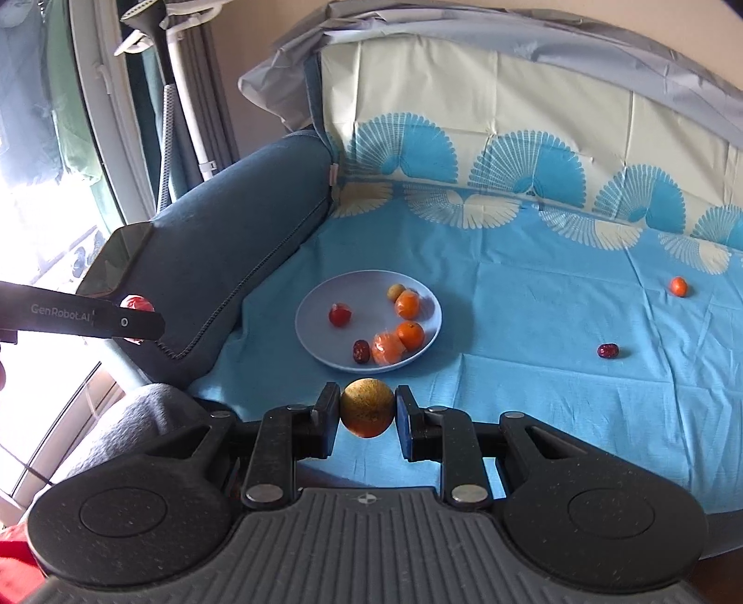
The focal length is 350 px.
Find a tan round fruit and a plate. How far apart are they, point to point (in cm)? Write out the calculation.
Tan round fruit: pixel (367, 401), depth ≈ 12.5 cm
Plate: pixel (362, 290), depth ≈ 52.9 cm
Difference in the image plane ≈ 6.5 cm
Depth difference = 52.9 - 12.5 = 40.4 cm
Distance = √(difference in the image plane² + depth difference²) = √(6.5² + 40.4²) = 40.9 cm
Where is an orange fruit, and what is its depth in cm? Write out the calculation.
Position in the image: (411, 334)
Edge pixels: (403, 322), (420, 346)
Span in pixels = √((420 - 403)² + (346 - 322)²) = 29 px
Physical span ≈ 3.7 cm
Distance from the camera = focal length × physical span / span in pixels = 350 × 3.7 / 29 = 44.7 cm
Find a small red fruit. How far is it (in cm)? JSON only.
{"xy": [339, 315], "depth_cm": 47.7}
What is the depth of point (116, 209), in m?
0.957
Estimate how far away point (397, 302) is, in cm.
49.1
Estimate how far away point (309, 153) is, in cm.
71.7
